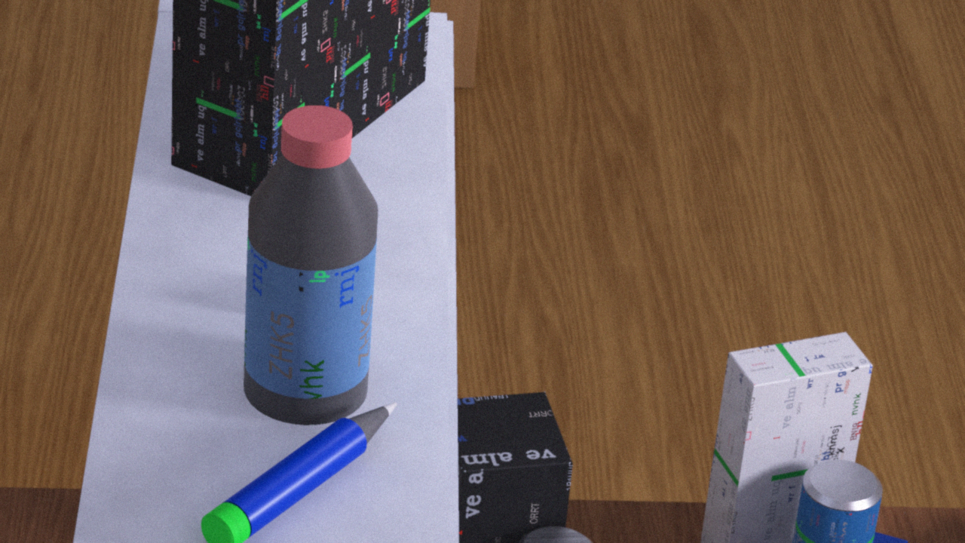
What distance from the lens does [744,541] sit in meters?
1.96

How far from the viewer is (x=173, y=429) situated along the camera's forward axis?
1.26 meters

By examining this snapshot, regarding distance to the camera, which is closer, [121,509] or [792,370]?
[121,509]

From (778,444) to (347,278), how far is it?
0.74 meters

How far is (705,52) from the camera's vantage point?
414.5 centimetres

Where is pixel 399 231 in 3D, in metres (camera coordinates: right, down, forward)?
(-0.041, -0.019, 1.402)

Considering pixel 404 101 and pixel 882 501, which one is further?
pixel 882 501

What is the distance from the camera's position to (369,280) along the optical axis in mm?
1247

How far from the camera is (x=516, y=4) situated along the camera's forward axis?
4223 mm

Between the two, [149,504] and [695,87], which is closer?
[149,504]

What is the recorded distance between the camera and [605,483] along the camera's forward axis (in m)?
3.30

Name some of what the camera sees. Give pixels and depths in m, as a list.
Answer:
- marker (292, 478): 1.212 m

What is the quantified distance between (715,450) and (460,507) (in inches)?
8.87

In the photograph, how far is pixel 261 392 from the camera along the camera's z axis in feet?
4.16

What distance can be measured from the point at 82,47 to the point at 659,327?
39.08 inches

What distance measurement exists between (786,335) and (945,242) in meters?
0.33

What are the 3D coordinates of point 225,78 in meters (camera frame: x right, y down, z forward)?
(-0.125, -0.094, 1.389)

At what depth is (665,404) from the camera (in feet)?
11.27
